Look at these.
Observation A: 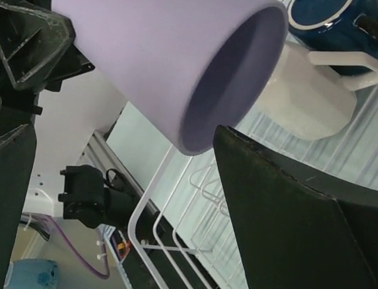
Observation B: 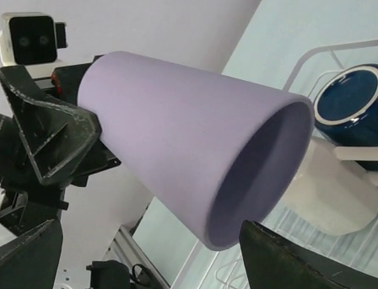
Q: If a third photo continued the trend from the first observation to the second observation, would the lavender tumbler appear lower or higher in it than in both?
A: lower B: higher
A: A
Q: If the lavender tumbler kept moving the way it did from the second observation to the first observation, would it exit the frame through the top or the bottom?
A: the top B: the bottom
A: A
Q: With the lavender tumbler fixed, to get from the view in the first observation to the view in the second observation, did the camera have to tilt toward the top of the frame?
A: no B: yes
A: B
